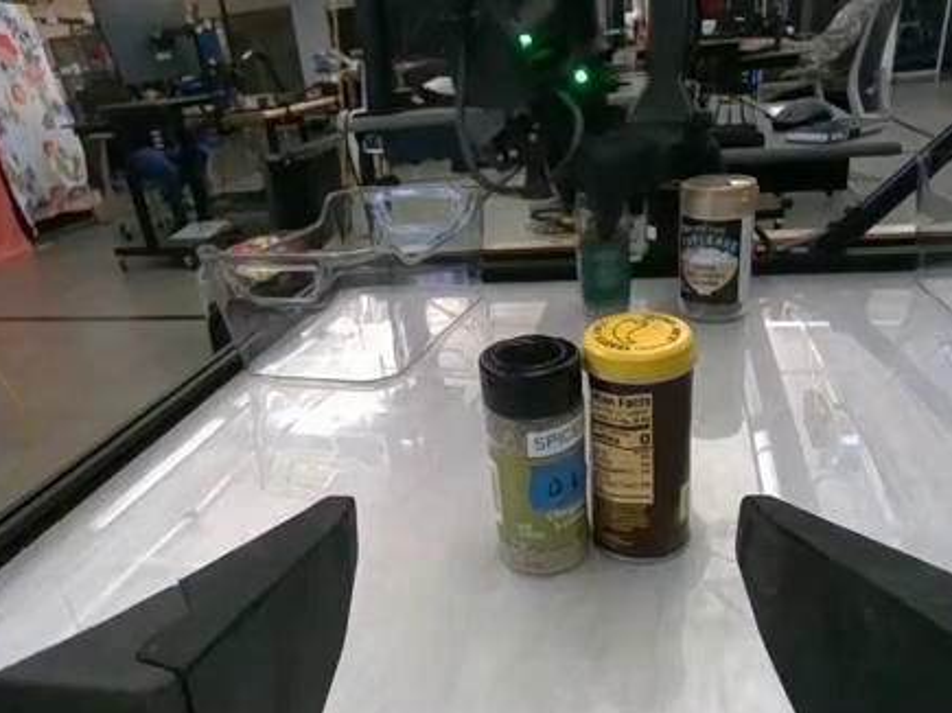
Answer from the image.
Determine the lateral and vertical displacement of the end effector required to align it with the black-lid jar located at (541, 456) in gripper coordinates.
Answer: Go 0.01 meters right and 0.07 meters down.
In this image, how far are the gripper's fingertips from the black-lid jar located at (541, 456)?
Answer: The gap is 0.20 meters.
